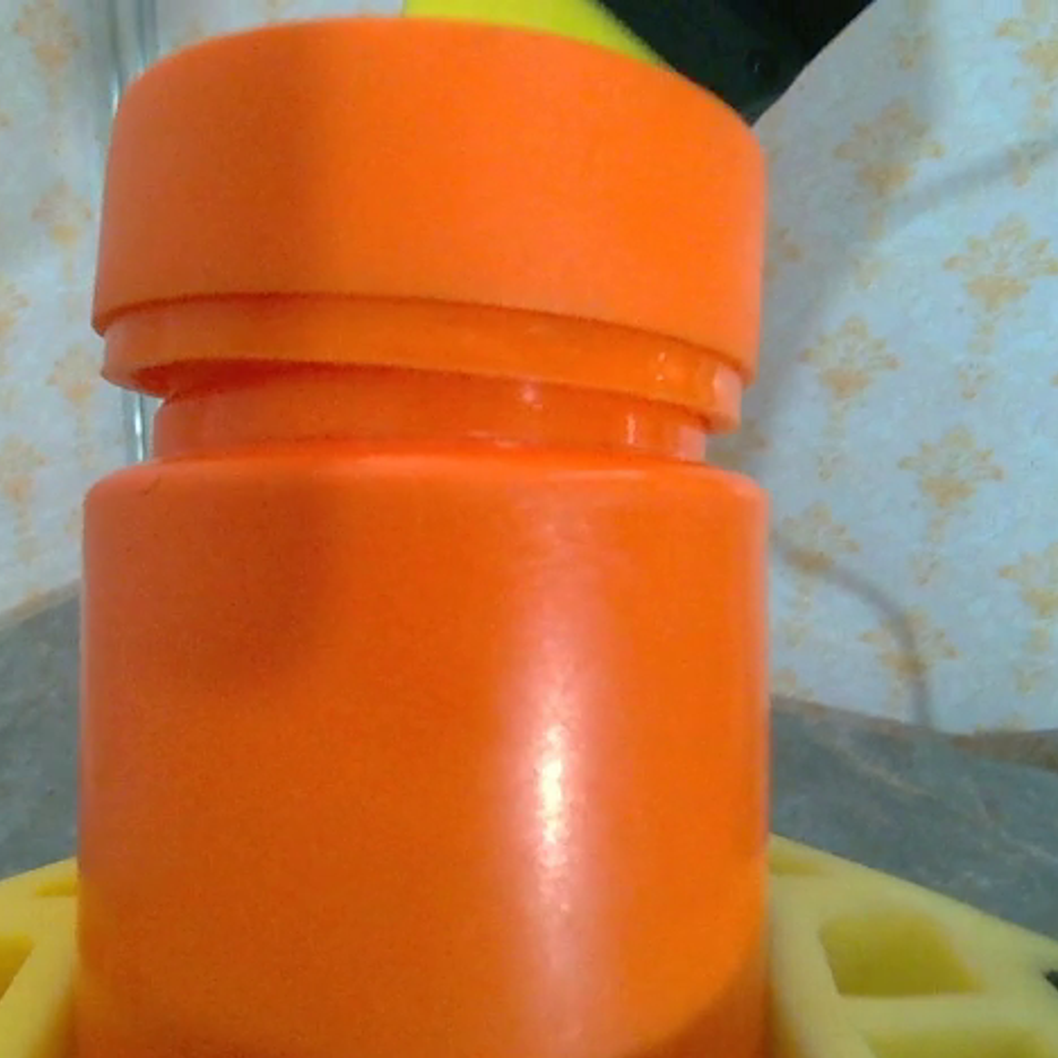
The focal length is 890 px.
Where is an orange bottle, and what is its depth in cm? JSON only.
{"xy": [426, 620], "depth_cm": 5.0}
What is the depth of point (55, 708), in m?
0.55
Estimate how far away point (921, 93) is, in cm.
50.8
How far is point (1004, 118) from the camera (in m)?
0.50
